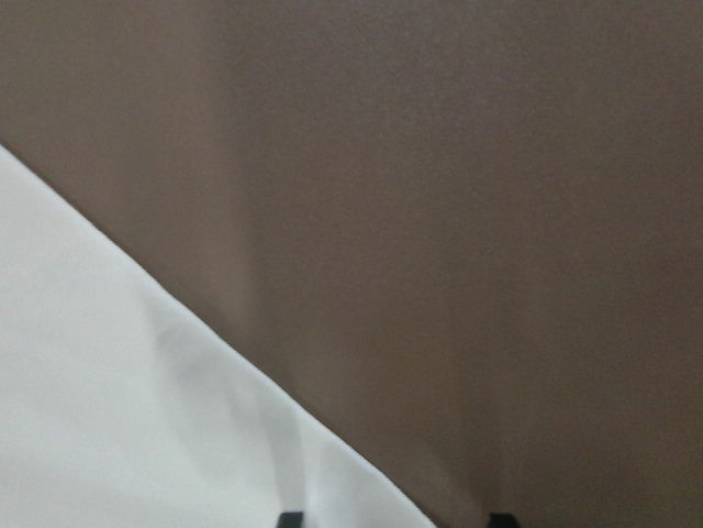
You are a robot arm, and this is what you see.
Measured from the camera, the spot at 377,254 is 6 inches away.
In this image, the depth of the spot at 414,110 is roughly 6 inches.
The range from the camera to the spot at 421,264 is 6 inches.
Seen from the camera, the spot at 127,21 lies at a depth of 6 inches.
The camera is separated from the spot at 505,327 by 6 inches.
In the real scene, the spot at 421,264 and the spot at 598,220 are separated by 2 inches, point to point.
